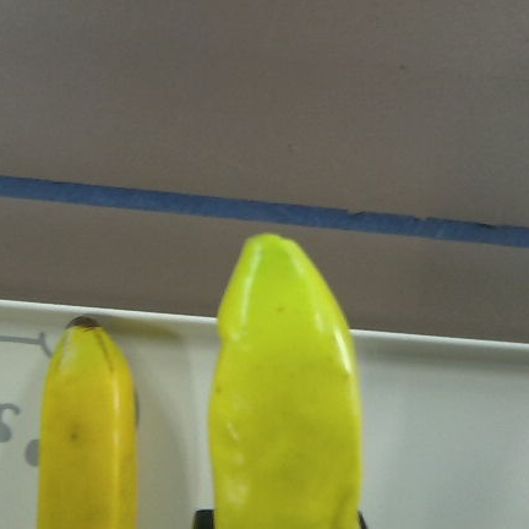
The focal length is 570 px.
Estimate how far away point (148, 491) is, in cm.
23.3
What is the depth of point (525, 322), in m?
0.256
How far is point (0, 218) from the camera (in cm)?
25.6
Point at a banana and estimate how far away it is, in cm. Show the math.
Pixel: (87, 486)
Edges: (42, 423), (135, 423)
Span in pixels = 135 - 42 = 93 px
True span: about 3.4 cm
Distance from the camera = focal length * true span / span in pixels = 570 * 3.4 / 93 = 20.8 cm
